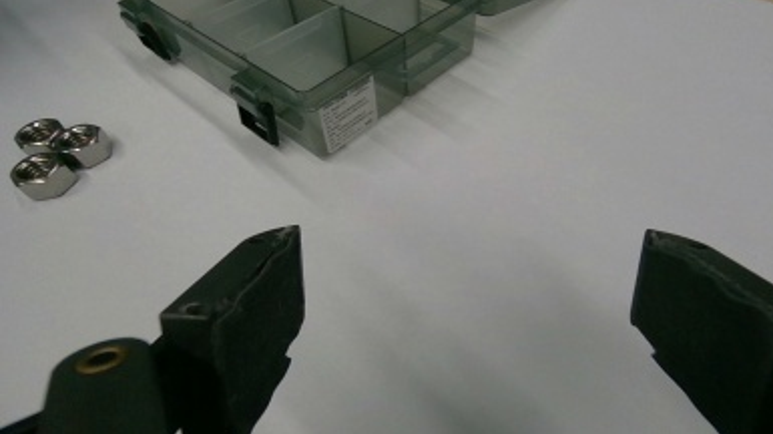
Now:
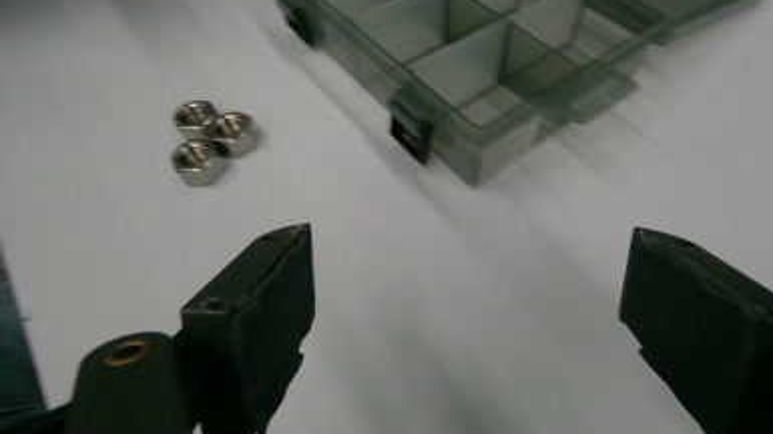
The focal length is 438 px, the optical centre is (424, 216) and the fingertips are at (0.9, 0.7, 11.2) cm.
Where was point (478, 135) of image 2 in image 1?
[305, 100]
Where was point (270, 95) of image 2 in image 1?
[125, 108]
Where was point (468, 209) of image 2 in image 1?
[323, 181]
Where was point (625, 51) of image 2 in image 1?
[447, 20]
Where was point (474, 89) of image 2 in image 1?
[324, 74]
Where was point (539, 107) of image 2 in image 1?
[368, 72]
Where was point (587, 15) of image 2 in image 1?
[423, 0]
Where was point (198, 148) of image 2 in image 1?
[41, 161]
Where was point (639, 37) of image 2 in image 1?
[454, 6]
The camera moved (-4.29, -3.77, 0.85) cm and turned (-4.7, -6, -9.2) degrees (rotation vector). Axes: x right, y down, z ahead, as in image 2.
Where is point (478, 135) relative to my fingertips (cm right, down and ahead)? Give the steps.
In image 1: (305, 100)
Lens distortion: small
Without the rotation = (305, 100) rotated by (4.7, 6, 9.2) degrees = (373, 49)
Disparity in x = 373 - 478 = -105 px
Pixels from centre = 373 - 424 = -51 px
Depth = (focal length × move right - pixels from centre × move ahead) / disparity = (438 × (-4.29) - (-51) × 0.85) / (-105) = (-1879.02 - (-43.35)) / (-105) = -1835.67 / (-105) = 17.5 cm
Right of the camera = (x - centre x) × depth / focal length = (478 - 424) × 17.5 / 438 = 2.2 cm
Down from the camera = (y - centre y) × depth / focal length = (135 - 216) × 17.5 / 438 = -3.2 cm
From the fingertips = (right, down, depth) - fingertips = (2.2, -3.2, 17.5) - (0.9, 0.7, 11.2) = (1.3, -3.9, 6.3) cm
Between the fingers? no
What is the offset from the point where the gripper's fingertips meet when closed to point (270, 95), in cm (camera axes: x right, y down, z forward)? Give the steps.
In image 1: (125, 108)
Lens distortion: small
Without the rotation = (125, 108) rotated by (4.7, 6, 9.2) degrees = (203, 35)
Disparity in x = 203 - 270 = -67 px
Pixels from centre = 203 - 424 = -221 px
Depth = (focal length × move right - pixels from centre × move ahead) / disparity = (438 × (-4.29) - (-221) × 0.85) / (-67) = (-1879.02 - (-187.85)) / (-67) = -1691.17 / (-67) = 25.2 cm
Right of the camera = (x - centre x) × depth / focal length = (270 - 424) × 25.2 / 438 = -8.9 cm
Down from the camera = (y - centre y) × depth / focal length = (95 - 216) × 25.2 / 438 = -7.0 cm
From the fingertips = (right, down, depth) - fingertips = (-8.9, -7.0, 25.2) - (0.9, 0.7, 11.2) = (-9.8, -7.7, 14.0) cm
Between the fingers? no
